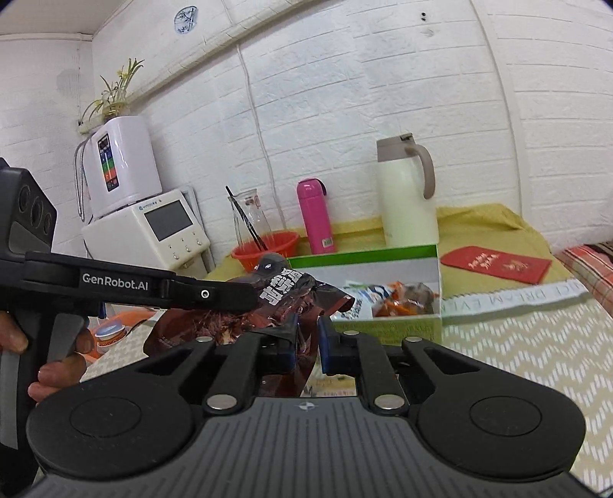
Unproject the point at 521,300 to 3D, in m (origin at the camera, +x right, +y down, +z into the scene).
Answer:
(0.306, 0.074, 0.320)

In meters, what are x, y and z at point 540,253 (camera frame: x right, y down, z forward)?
(0.450, 0.008, 0.419)

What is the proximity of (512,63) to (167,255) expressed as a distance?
107.7cm

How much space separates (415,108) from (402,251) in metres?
0.396

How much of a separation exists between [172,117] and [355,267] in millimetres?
799

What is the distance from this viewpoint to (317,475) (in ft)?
0.115

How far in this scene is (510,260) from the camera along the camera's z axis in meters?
0.433

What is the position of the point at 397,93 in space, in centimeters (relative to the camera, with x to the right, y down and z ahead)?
(22.1, -38.6, 60.9)

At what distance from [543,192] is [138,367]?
0.844m

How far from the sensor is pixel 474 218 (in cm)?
62.3

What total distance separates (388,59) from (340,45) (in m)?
0.131

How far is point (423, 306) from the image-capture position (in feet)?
1.102

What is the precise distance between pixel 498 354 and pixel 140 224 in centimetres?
84.1

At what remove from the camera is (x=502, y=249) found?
1.599 ft

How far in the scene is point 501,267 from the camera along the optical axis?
1.393 feet

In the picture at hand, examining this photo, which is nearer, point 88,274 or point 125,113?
point 88,274

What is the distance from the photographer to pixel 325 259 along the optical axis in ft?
1.706

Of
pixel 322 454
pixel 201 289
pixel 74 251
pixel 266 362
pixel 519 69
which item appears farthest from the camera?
pixel 74 251

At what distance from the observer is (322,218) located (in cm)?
70.3

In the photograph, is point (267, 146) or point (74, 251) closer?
point (267, 146)

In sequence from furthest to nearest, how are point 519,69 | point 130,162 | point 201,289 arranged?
point 130,162, point 519,69, point 201,289

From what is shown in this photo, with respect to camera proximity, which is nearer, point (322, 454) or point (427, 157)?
point (322, 454)

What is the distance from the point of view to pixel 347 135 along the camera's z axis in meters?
0.688
